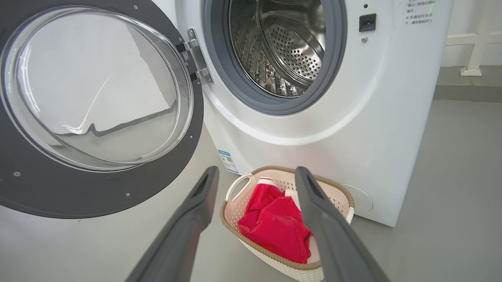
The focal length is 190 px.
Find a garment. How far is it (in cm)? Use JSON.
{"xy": [271, 222], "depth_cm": 43.0}
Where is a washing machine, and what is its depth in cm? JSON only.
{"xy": [304, 75], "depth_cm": 71.4}
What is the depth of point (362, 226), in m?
0.483
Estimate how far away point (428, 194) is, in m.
0.503
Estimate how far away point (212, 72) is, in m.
0.535
